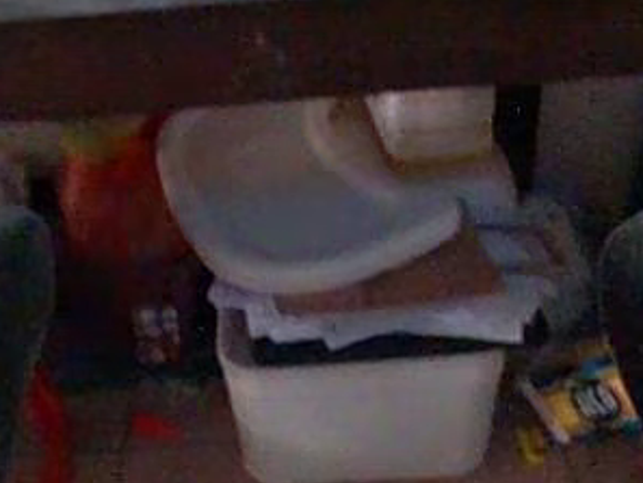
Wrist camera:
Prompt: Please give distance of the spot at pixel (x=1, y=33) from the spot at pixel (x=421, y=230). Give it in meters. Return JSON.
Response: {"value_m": 0.558}

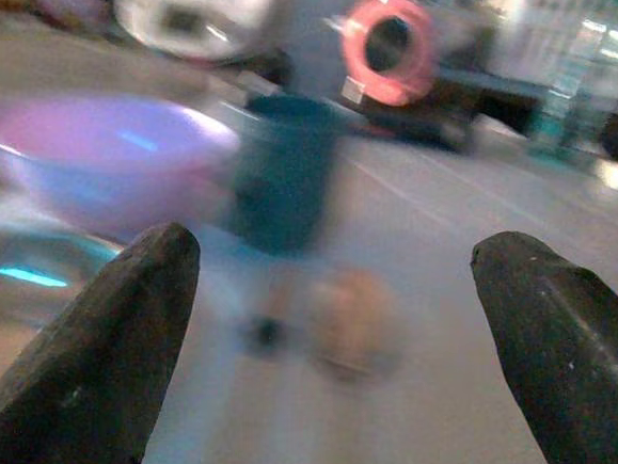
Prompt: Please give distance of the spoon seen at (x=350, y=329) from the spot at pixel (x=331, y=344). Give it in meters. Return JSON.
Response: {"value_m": 0.017}

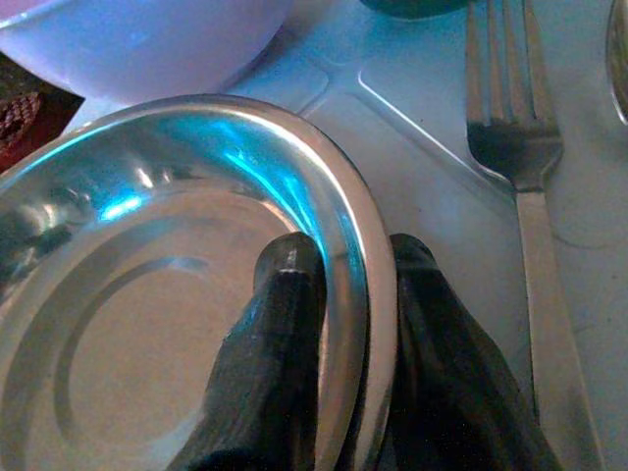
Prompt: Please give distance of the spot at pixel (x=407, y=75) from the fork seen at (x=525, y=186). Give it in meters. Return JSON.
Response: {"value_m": 0.063}

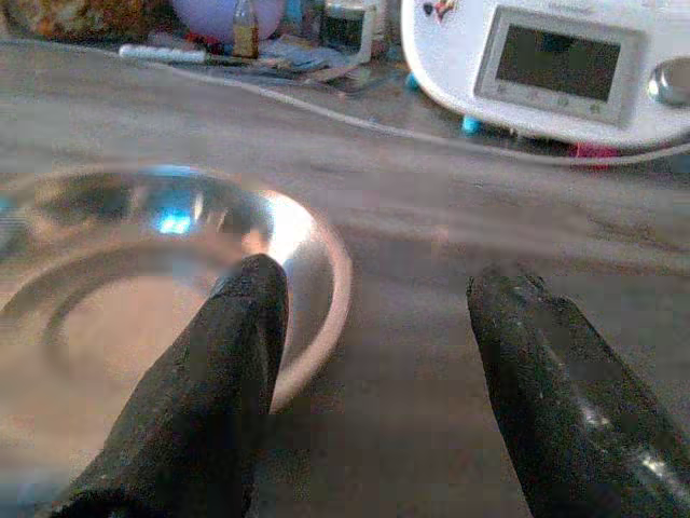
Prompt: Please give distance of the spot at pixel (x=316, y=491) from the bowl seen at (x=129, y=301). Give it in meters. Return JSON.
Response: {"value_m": 0.105}

